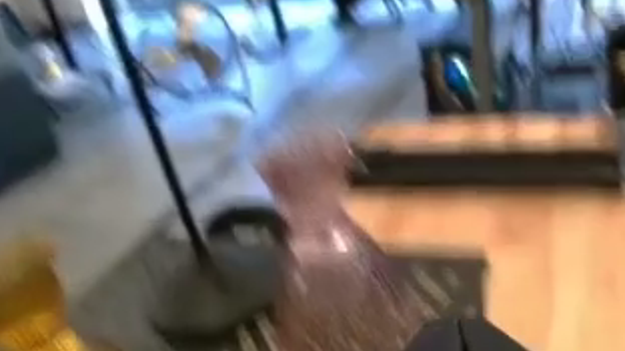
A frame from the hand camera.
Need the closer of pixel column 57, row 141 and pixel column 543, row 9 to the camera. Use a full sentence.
Depth-wise, of pixel column 57, row 141 and pixel column 543, row 9, the nearer is pixel column 543, row 9.
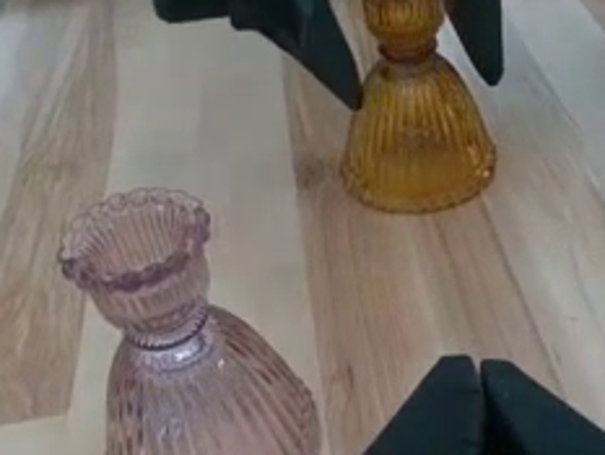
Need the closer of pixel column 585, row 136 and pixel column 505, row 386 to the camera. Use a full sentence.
Depth-wise, of pixel column 585, row 136 and pixel column 505, row 386, the nearer is pixel column 505, row 386.
